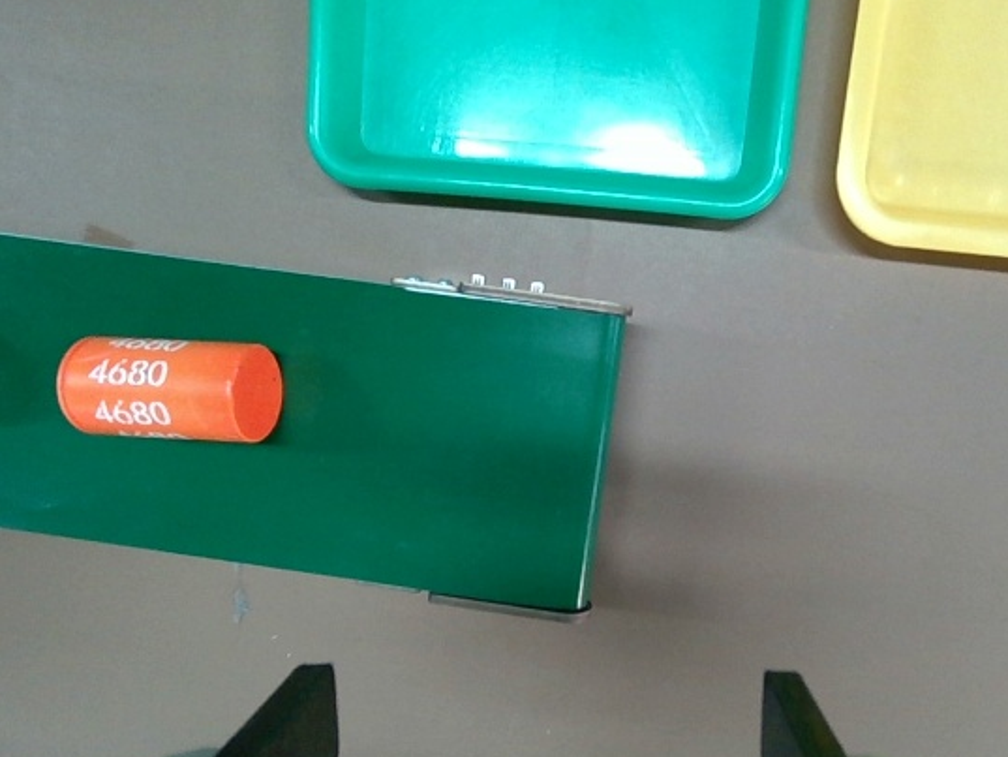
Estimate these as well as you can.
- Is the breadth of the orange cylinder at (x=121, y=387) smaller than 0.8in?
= No.
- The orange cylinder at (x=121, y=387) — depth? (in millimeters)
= 319
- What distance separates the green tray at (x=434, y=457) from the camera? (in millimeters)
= 354
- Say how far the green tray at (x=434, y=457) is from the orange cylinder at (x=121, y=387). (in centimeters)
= 14.0
